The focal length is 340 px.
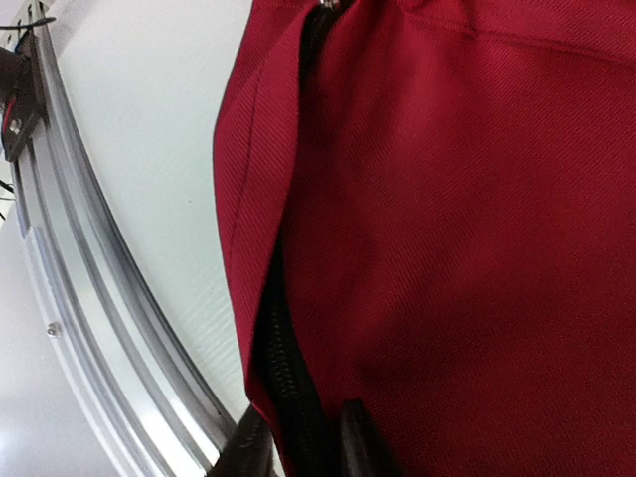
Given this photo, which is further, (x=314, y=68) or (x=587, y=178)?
(x=314, y=68)

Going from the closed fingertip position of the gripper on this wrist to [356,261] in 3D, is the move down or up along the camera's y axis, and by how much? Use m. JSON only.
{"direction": "up", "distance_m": 0.043}

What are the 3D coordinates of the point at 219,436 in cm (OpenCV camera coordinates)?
(-4.6, 9.9, 14.8)

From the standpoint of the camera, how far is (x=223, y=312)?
15.8 cm

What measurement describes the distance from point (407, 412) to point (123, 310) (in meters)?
0.155

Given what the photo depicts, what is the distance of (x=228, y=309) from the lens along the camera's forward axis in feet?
0.517

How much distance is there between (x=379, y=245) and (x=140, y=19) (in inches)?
10.07

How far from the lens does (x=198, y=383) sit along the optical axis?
6.27 inches

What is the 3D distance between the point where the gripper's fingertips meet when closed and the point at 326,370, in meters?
0.022

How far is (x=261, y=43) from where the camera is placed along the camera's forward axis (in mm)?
145

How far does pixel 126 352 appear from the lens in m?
0.167

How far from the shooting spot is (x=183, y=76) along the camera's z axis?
18.4 cm

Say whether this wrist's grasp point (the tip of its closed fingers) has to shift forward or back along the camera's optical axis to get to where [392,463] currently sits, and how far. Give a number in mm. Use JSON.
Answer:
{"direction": "back", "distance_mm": 33}

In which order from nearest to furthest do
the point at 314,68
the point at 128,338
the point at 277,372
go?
1. the point at 277,372
2. the point at 314,68
3. the point at 128,338

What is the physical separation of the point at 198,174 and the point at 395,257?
110 mm

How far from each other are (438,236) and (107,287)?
179 millimetres

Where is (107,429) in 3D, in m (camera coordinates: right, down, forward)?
(-0.129, 0.121, 0.169)

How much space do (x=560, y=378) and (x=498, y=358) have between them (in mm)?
29

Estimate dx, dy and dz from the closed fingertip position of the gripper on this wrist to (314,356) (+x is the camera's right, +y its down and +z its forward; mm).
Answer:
(-1, -9, 24)

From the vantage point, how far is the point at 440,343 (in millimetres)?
112

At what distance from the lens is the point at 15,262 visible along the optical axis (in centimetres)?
21.8

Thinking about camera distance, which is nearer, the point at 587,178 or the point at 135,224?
the point at 587,178

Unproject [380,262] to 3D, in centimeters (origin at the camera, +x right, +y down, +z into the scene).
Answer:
(2.5, 0.8, 12.1)

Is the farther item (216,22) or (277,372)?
(216,22)

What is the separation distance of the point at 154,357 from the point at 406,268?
0.136m

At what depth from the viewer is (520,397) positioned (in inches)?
4.01

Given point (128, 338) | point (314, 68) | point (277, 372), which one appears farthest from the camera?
point (128, 338)
